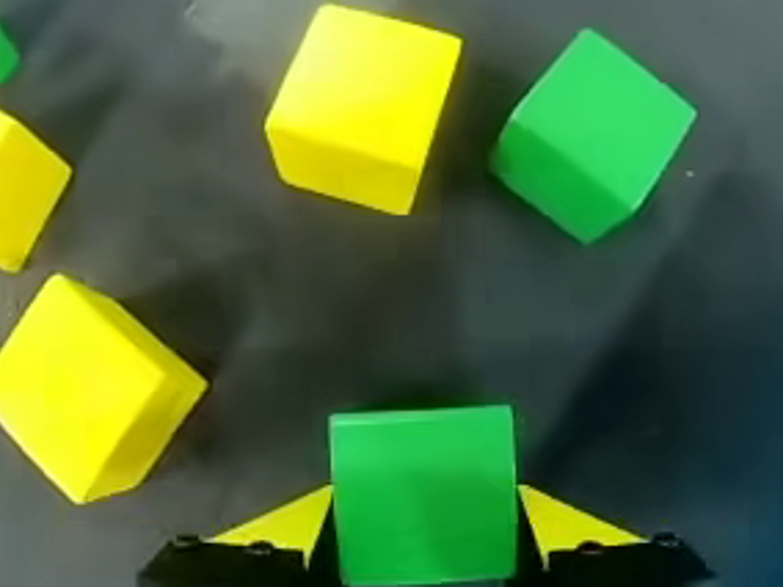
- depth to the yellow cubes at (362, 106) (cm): 9.8
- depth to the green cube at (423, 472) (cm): 8.7
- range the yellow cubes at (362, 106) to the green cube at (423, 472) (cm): 6.2
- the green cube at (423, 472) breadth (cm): 2.9
